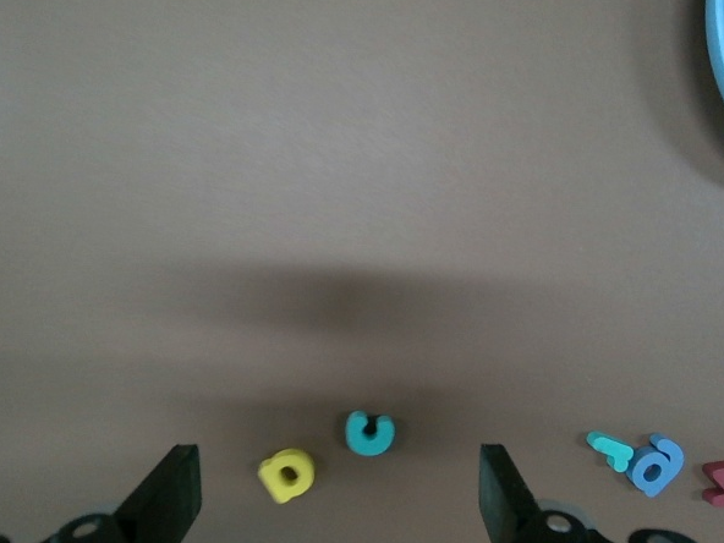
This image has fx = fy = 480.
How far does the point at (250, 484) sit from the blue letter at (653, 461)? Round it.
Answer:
9 inches
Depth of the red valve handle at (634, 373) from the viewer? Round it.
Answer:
Can't see any red valve handle
